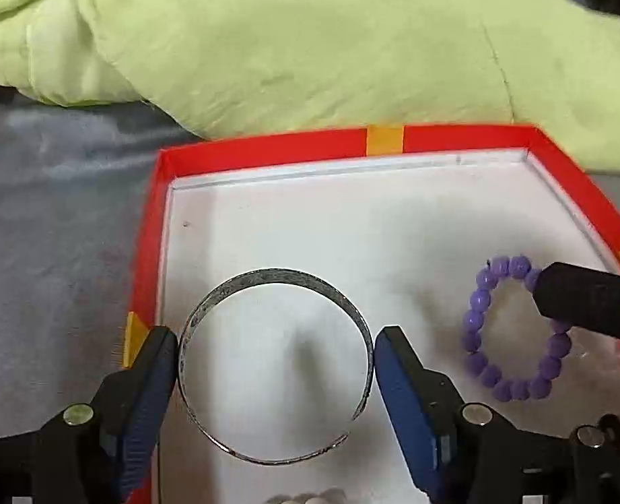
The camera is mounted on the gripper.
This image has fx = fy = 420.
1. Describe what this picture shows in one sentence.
A gripper's two fingers are around a thin metal bangle over a white tray with a red border, with a purple beaded bracelet to the right and yellow-green fabric behind.
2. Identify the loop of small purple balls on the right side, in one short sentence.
It is a purple beaded bracelet.
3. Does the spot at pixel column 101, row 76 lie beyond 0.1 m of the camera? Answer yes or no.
yes
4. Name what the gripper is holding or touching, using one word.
Bangle
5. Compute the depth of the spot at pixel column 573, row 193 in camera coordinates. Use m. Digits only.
0.235
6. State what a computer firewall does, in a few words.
Filters network traffic
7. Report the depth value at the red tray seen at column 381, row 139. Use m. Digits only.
0.252
